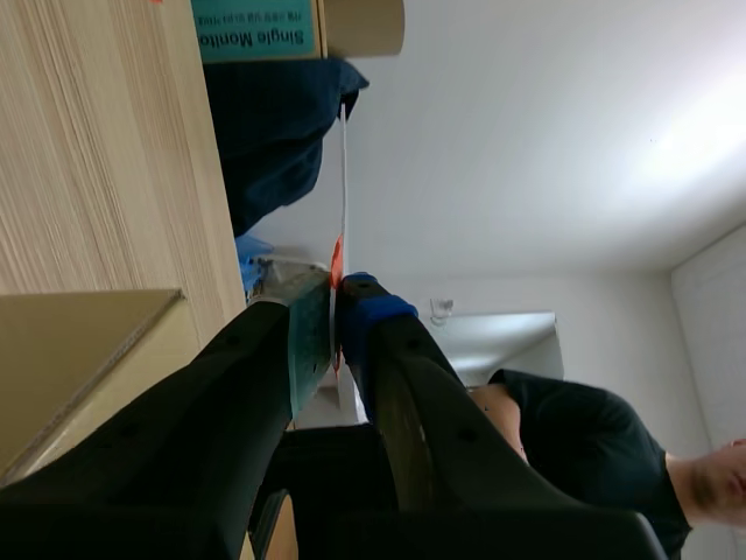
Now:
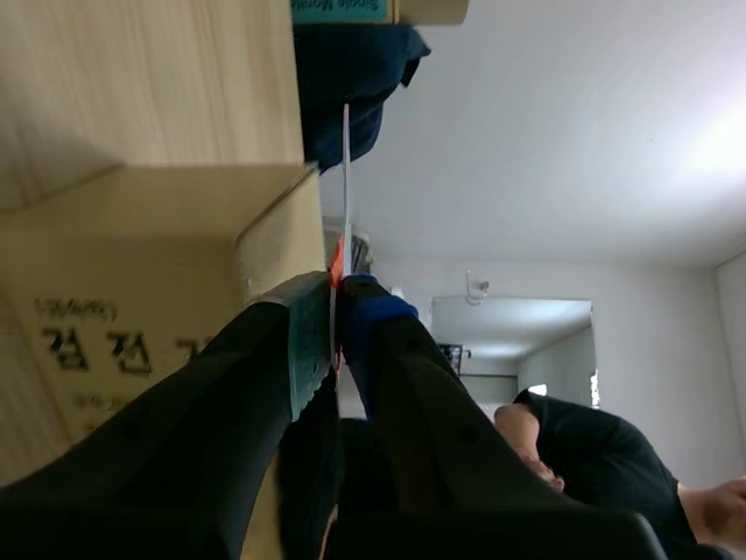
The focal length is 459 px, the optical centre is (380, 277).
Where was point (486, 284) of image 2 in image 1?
[450, 302]
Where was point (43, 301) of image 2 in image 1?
out of view
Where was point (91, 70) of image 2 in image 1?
out of view
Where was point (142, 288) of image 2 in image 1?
out of view
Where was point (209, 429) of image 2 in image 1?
on the gripper
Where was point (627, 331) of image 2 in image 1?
[590, 339]
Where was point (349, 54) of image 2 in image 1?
[273, 94]
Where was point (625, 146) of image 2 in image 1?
[575, 161]
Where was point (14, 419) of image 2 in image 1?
out of view
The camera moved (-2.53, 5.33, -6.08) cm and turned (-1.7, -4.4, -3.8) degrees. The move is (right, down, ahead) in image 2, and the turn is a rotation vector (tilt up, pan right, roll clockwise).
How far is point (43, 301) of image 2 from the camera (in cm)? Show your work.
Match in image 1: out of view, so can't triangulate
Depth ≈ 17.0 cm
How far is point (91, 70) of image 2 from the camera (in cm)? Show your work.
Match in image 1: out of view, so can't triangulate
Depth ≈ 21.5 cm
